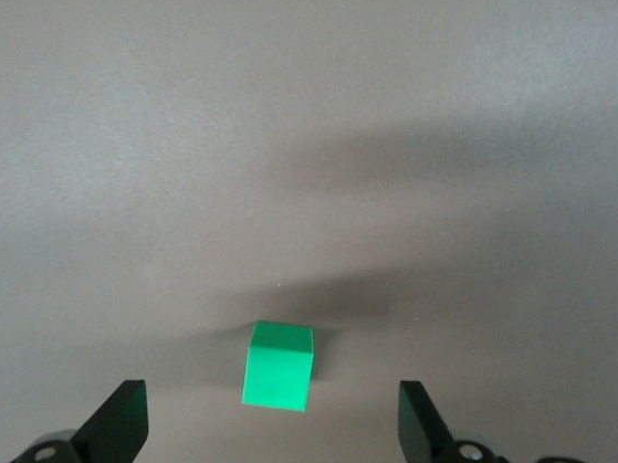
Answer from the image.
1. To reach the green cube, how far do I go left or right, up or down, forward or back in meters?
right 0.000 meters, then up 0.005 meters, then forward 0.056 meters
